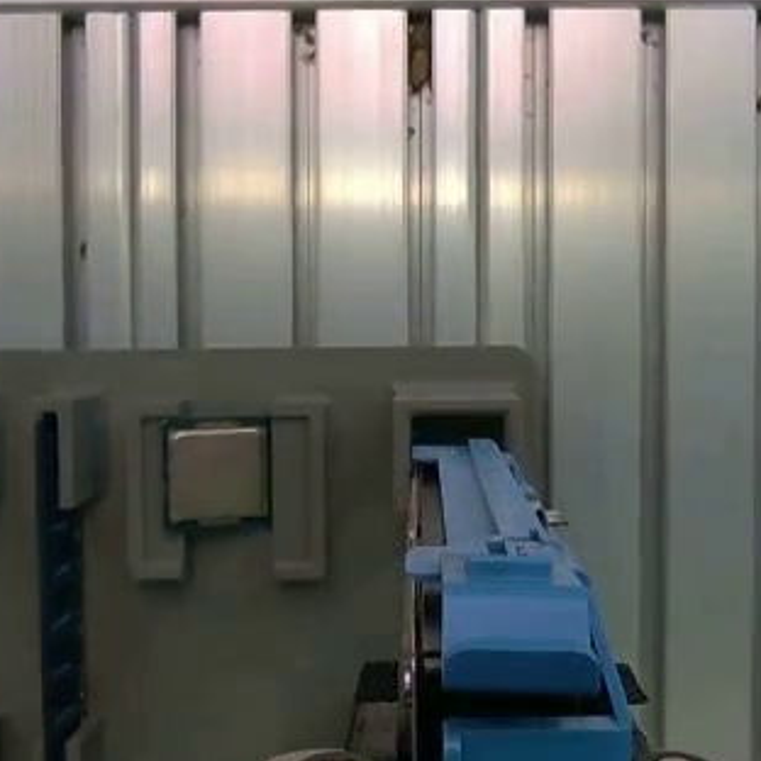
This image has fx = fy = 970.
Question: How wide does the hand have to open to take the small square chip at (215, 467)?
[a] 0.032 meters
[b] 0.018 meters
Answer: [a] 0.032 meters

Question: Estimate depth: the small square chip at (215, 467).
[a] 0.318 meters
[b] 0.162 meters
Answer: [a] 0.318 meters

